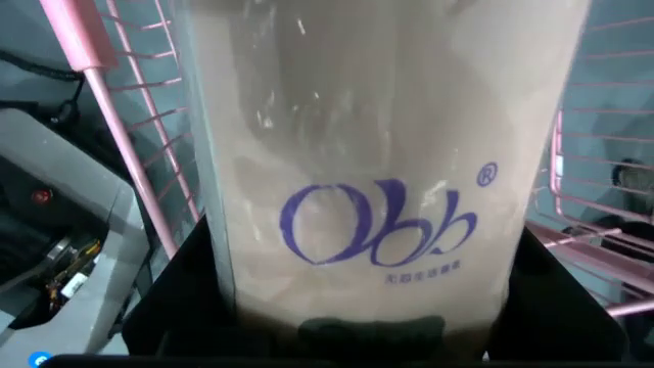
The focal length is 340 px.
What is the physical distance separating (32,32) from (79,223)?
44.5 cm

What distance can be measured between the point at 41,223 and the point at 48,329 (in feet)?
0.771

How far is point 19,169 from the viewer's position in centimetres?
61.5

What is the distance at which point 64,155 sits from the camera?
2.039 ft

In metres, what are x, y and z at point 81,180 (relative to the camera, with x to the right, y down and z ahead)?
(-0.470, -0.011, 0.637)

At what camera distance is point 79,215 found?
654 millimetres

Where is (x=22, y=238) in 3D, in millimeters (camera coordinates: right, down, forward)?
(-623, 108, 684)

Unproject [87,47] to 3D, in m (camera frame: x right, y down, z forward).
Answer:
(-0.117, -0.068, 0.163)

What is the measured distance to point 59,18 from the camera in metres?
0.156

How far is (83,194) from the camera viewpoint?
2.112 feet

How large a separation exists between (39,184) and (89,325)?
1.064ft

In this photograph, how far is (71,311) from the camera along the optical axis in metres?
0.707

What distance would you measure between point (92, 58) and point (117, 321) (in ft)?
2.636

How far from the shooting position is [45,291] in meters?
0.790

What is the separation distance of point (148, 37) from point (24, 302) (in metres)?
0.691

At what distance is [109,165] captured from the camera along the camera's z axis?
0.670 m

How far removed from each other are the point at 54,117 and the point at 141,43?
0.236 metres

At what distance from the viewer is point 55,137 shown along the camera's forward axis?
611mm
